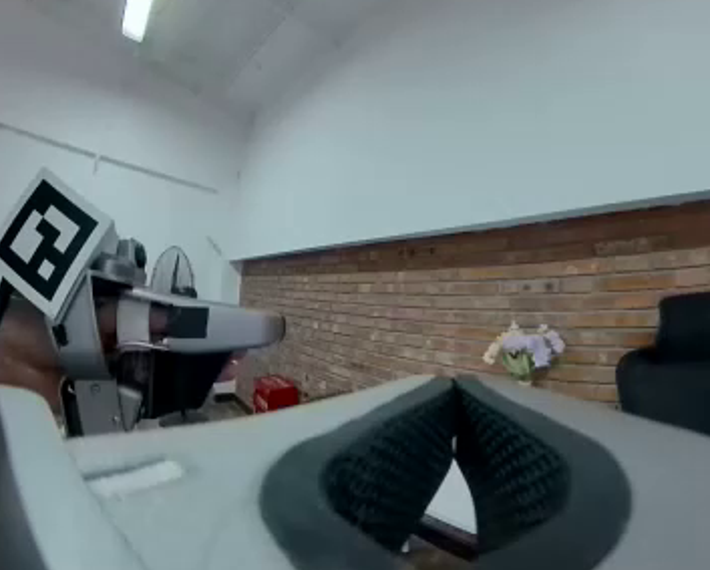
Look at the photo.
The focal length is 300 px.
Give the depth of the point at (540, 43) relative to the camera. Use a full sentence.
By my estimate, the point at (540, 43) is 0.781 m from the camera.
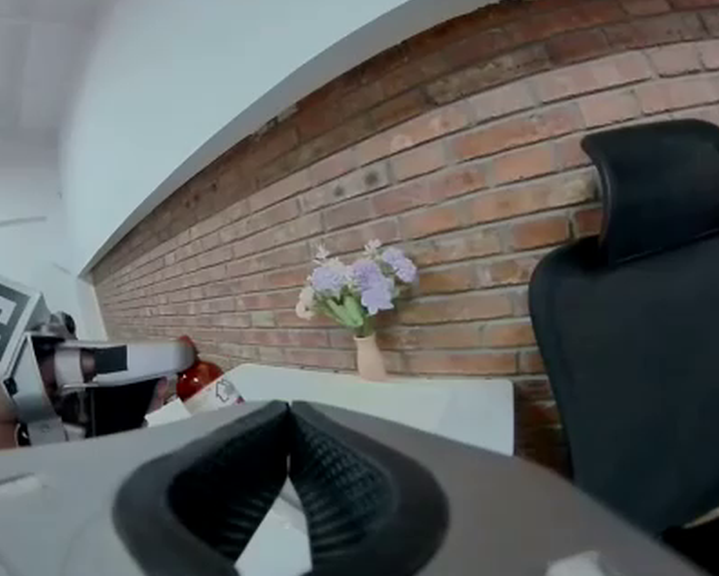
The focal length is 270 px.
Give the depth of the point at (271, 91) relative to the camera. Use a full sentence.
By my estimate, the point at (271, 91) is 0.460 m from the camera.
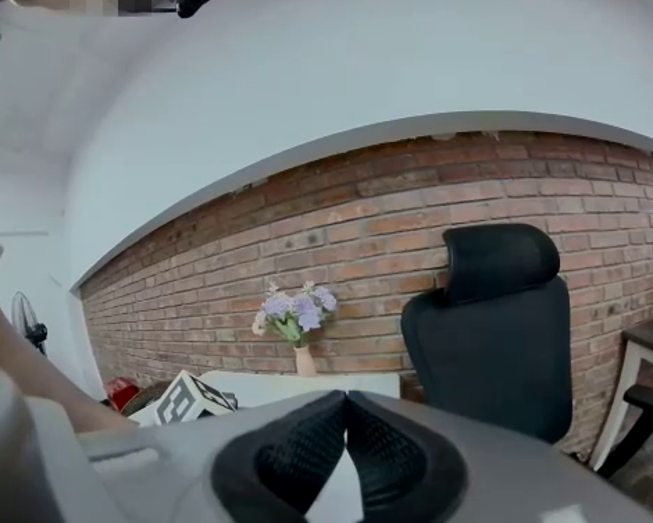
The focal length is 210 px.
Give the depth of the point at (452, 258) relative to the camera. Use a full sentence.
By my estimate, the point at (452, 258) is 0.368 m from the camera.
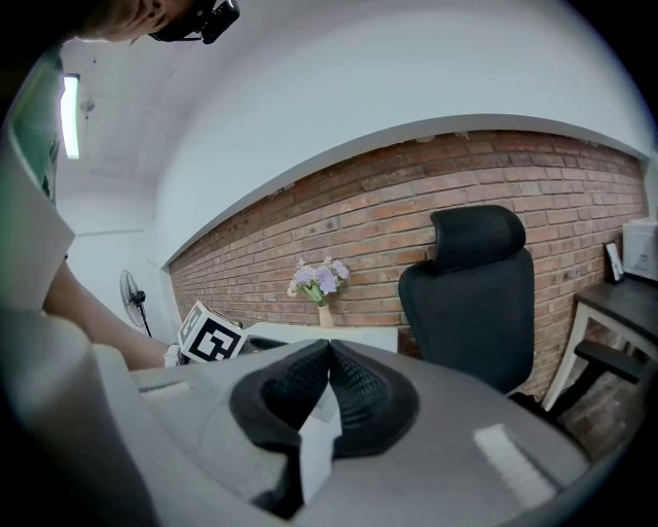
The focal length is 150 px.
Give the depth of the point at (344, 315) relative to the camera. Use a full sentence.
By my estimate, the point at (344, 315) is 0.656 m from the camera.
